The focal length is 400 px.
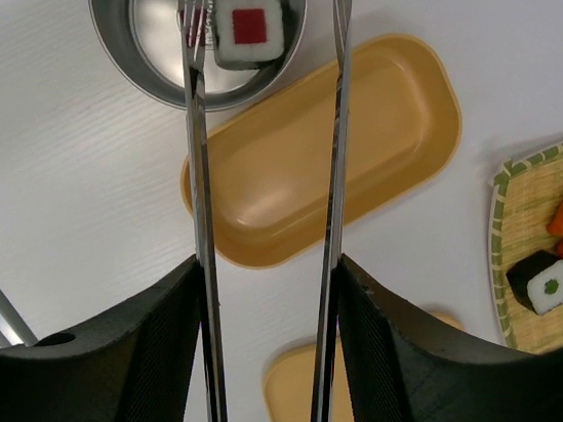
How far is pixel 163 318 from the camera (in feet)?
0.293

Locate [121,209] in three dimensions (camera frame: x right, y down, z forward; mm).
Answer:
(-119, -1, 297)

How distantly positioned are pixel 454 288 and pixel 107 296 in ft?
0.954

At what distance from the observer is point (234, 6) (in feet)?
0.783

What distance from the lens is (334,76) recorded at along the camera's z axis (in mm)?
282

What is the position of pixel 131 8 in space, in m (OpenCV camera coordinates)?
(-0.096, -0.130, 0.252)

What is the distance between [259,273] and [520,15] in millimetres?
275

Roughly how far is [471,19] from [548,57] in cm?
7.0

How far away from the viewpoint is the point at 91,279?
0.310 meters

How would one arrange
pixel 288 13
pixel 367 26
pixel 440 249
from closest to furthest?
pixel 288 13, pixel 367 26, pixel 440 249

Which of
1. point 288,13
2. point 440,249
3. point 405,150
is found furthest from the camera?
point 440,249

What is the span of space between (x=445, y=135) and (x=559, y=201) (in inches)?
5.28

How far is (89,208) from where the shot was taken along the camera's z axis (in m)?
0.293

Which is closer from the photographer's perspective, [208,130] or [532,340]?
[208,130]

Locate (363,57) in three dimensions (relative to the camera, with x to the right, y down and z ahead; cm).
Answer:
(5.7, -10.8, 27.9)

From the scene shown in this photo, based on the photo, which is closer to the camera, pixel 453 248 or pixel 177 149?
pixel 177 149

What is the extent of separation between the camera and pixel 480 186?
0.325m

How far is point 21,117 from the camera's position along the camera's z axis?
0.883ft

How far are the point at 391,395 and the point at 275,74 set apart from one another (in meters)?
0.197

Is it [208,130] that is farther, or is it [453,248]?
[453,248]

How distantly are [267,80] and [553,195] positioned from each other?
0.843ft

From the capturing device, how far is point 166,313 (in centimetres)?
9.2

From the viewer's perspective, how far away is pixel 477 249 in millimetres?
342
